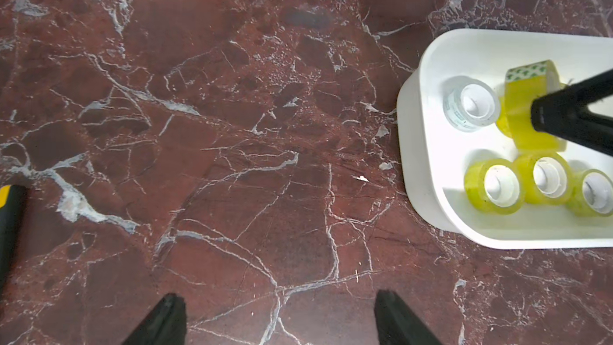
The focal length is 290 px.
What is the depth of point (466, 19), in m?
0.333
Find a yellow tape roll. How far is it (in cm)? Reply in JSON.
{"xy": [491, 179], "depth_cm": 28.4}
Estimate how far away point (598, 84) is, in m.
0.126
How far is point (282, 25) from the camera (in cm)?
30.3
